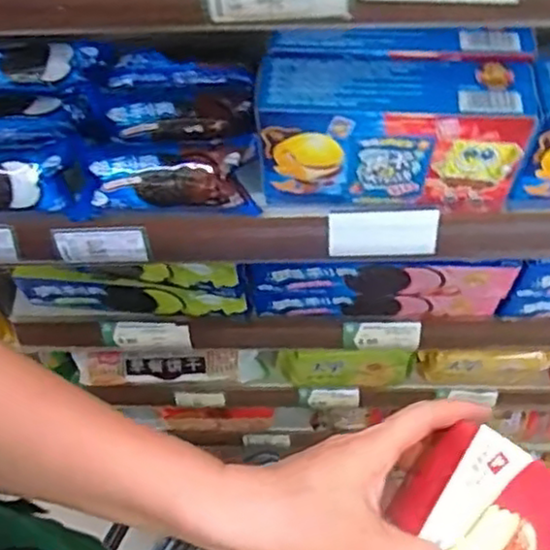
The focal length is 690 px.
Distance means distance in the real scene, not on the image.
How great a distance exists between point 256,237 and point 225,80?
4.34 inches

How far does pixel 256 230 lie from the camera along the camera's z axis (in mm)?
457

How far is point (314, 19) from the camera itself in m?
0.301

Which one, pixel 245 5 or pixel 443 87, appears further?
pixel 443 87

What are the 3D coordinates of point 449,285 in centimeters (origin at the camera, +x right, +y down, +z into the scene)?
(14.2, 0.9, 56.4)

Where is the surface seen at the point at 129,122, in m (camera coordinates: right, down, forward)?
(-0.096, -0.100, 0.450)

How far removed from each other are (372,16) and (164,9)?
0.299 ft

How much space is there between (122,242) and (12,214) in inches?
2.85

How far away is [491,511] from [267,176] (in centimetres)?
22.9

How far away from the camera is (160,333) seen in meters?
0.640

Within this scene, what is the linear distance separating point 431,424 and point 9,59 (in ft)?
1.201

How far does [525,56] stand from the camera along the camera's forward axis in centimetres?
38.9

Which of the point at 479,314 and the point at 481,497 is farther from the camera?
the point at 479,314

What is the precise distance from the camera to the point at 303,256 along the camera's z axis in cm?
47.1

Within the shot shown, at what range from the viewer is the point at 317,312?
24.35 inches

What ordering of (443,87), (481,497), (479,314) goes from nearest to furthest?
1. (481,497)
2. (443,87)
3. (479,314)

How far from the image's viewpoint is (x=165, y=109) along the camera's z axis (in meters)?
0.446

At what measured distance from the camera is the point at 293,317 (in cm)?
63.0

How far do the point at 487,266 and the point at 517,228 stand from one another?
0.081 metres

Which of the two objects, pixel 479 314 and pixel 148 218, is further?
pixel 479 314

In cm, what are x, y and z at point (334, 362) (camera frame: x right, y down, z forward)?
(6.4, 9.5, 75.3)

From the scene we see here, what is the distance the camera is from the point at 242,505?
32.1cm

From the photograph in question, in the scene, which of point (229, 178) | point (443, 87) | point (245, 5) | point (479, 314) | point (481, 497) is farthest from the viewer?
point (479, 314)
